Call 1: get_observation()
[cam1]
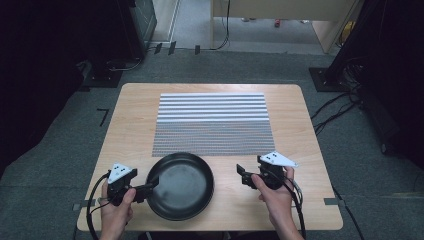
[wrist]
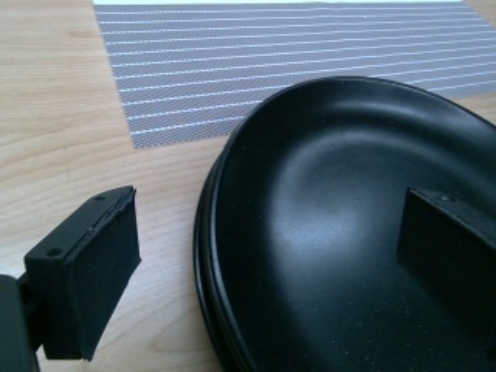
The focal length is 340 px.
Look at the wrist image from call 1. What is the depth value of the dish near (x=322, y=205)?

Approx. 18.6 cm

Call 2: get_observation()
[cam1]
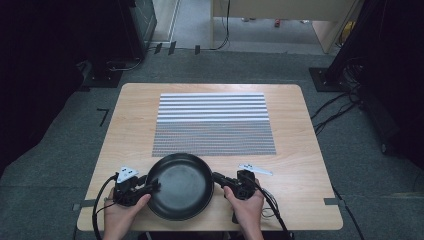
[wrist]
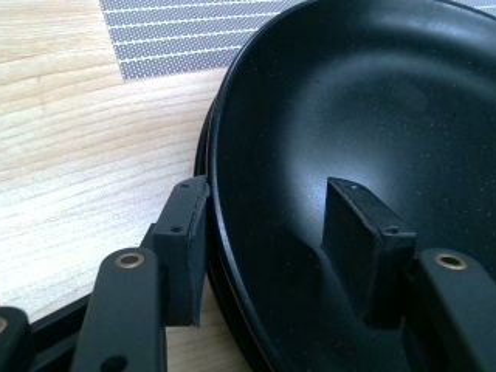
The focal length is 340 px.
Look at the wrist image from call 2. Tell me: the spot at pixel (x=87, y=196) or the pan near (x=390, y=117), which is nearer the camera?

The spot at pixel (x=87, y=196)

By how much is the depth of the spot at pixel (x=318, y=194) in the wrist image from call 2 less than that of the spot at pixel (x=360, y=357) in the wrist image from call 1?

2.1 cm

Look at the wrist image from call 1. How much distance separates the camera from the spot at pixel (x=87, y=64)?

Approx. 22.9 cm

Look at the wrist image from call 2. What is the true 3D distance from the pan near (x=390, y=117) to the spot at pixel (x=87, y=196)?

Approx. 14.3 cm

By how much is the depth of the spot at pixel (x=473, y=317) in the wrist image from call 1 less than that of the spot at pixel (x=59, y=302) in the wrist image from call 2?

4.2 cm

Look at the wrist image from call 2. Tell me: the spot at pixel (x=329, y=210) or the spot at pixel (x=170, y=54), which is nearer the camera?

The spot at pixel (x=329, y=210)

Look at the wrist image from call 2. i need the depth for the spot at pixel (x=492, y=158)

Approx. 16.8 cm

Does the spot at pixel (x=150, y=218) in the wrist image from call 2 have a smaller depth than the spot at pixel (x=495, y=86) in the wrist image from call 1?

Yes

